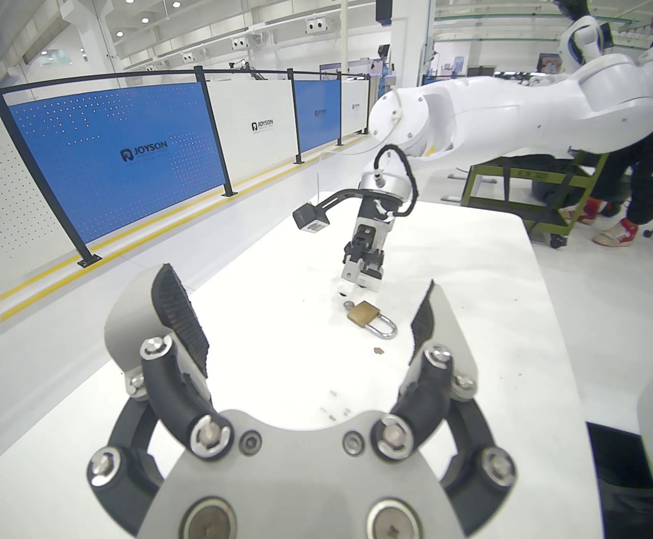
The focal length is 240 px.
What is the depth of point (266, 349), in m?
0.348
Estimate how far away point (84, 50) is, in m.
2.891
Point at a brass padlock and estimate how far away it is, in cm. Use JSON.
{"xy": [363, 313], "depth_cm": 38.6}
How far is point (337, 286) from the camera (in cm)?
45.3
